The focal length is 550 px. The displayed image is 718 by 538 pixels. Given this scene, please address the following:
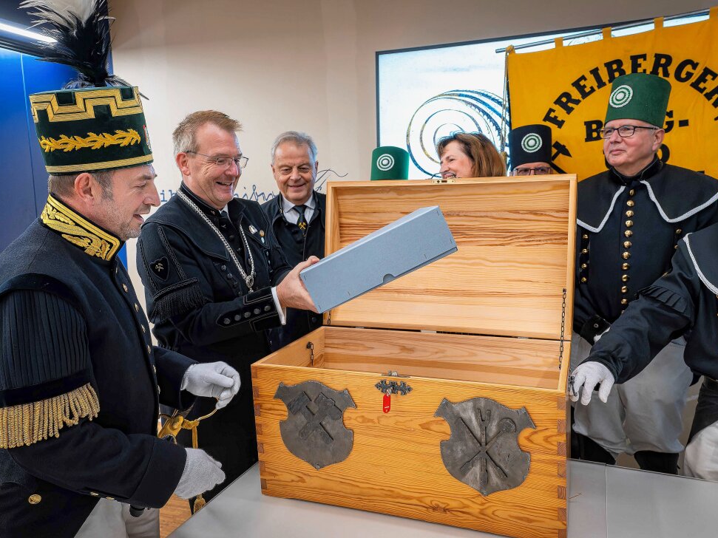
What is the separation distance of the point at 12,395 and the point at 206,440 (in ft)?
2.74

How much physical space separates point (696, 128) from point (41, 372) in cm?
282

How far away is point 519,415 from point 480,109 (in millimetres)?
2500

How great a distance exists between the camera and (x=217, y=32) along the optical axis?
375 cm

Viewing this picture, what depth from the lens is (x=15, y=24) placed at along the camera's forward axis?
3398 millimetres

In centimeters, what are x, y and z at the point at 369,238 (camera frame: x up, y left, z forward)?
(7, -2, 126)

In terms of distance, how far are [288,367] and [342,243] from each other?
64cm

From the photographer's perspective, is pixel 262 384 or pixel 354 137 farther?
pixel 354 137

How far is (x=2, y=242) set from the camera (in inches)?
131

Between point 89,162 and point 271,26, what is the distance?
289 centimetres

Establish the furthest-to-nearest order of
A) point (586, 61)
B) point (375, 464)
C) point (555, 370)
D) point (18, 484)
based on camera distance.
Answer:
point (586, 61) → point (555, 370) → point (375, 464) → point (18, 484)

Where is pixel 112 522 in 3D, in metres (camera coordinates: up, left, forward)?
(-0.52, 0.51, 1.12)

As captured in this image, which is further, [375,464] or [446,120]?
[446,120]

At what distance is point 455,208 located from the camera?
172cm

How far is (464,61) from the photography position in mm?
3184

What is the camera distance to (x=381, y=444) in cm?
122

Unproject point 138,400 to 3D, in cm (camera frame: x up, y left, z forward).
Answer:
(-27, 45, 110)

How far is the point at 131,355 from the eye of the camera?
3.60ft

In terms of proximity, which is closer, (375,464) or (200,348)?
(375,464)

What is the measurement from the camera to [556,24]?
2.96m

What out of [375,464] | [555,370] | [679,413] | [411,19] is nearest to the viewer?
[375,464]

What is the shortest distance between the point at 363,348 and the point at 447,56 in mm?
2110

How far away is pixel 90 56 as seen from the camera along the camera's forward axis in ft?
4.15
